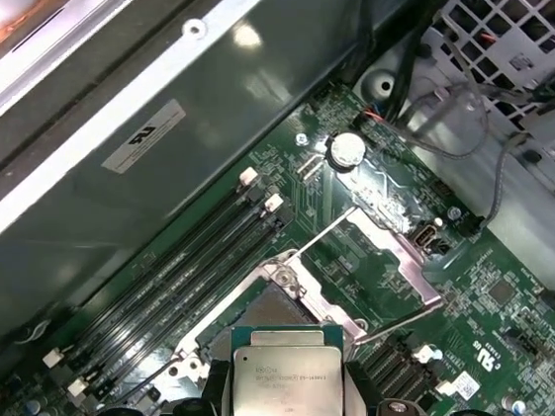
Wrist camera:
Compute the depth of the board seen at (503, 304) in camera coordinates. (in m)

0.23

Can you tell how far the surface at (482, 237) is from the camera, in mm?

235

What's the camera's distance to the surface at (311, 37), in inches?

7

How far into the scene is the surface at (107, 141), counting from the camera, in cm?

8

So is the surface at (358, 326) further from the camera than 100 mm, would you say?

Yes

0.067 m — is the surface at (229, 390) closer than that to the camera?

No

